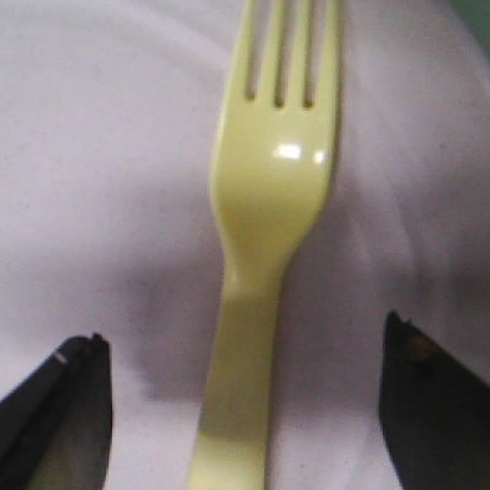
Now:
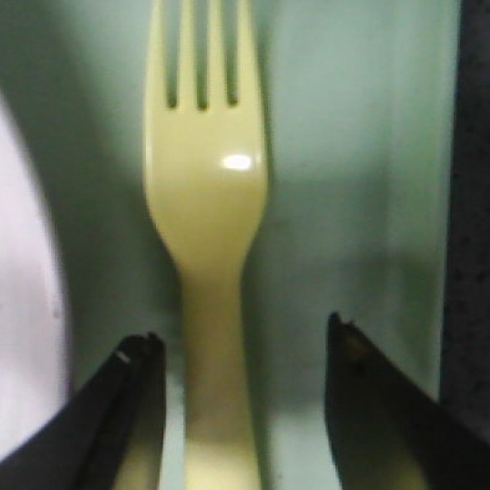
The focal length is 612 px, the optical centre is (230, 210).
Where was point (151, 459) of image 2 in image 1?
on the gripper
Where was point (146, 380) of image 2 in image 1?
on the gripper
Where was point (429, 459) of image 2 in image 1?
on the gripper
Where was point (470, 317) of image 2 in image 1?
out of view
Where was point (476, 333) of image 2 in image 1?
out of view
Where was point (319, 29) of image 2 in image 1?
out of view
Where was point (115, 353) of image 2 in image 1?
on the gripper
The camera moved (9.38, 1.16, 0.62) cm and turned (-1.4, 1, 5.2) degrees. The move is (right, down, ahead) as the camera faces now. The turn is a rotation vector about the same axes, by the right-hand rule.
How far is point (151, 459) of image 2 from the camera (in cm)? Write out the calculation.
Match in image 1: it moves with the camera, so can't triangulate
Estimated depth ≈ 10.3 cm
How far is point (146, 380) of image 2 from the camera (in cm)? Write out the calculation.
Match in image 1: it moves with the camera, so can't triangulate
Estimated depth ≈ 9.8 cm
